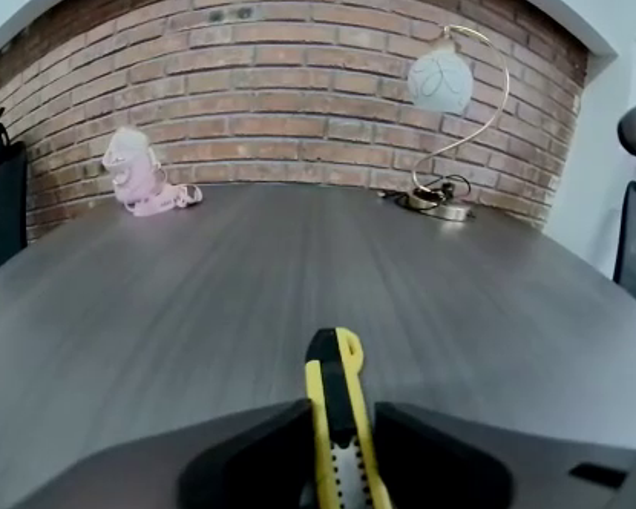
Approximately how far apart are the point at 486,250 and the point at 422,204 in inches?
7.20

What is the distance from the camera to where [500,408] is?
0.092 metres

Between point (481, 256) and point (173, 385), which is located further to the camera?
point (481, 256)

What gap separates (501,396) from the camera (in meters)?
0.099

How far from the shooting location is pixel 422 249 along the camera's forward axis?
0.287 m

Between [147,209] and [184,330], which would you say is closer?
[184,330]

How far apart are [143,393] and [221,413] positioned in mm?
51

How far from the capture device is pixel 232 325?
0.512 ft

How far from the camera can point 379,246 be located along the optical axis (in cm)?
28.8

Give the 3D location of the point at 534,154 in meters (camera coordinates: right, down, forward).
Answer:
(0.682, -0.359, 0.554)

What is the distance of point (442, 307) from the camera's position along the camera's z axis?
0.179 m

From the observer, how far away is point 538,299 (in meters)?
0.193

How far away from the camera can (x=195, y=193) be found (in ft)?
1.511

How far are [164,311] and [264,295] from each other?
8.2cm

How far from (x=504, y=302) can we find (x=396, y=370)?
0.158 metres

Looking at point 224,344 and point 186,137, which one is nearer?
point 224,344

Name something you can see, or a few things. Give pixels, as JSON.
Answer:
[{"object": "brick wall", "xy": [318, 66]}]

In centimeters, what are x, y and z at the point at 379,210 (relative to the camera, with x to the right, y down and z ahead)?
(11.7, -8.6, 43.8)
